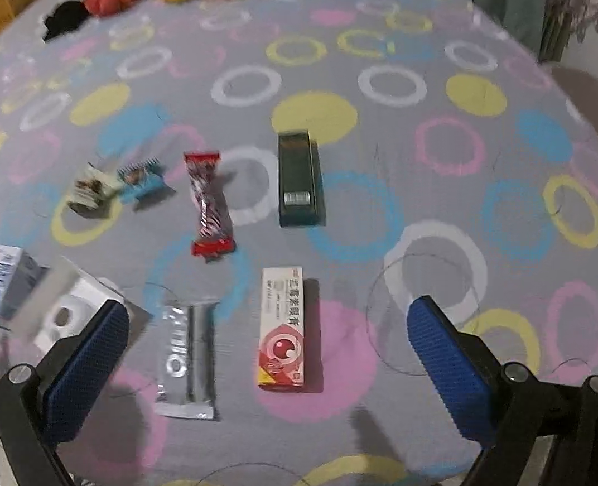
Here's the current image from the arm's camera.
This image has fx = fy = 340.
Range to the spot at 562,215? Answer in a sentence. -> Along the camera's viewing axis, the spot at 562,215 is 32.8 cm out.
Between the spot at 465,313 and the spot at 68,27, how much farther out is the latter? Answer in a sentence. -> The spot at 68,27 is more remote from the camera than the spot at 465,313 by 40.7 cm.
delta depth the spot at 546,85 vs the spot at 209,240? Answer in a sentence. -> The range offset of the spot at 546,85 beyond the spot at 209,240 is 14.6 cm.
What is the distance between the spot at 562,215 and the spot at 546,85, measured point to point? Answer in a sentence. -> distance from the spot at 562,215 to the spot at 546,85 is roughly 31.4 cm
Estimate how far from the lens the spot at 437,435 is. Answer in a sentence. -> The distance from the camera to the spot at 437,435 is 23.0 cm.
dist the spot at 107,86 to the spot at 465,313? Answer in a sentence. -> The distance separating the spot at 107,86 and the spot at 465,313 is roughly 62.6 cm.
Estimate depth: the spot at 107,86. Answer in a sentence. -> The spot at 107,86 lies at roughly 48.9 cm from the camera.
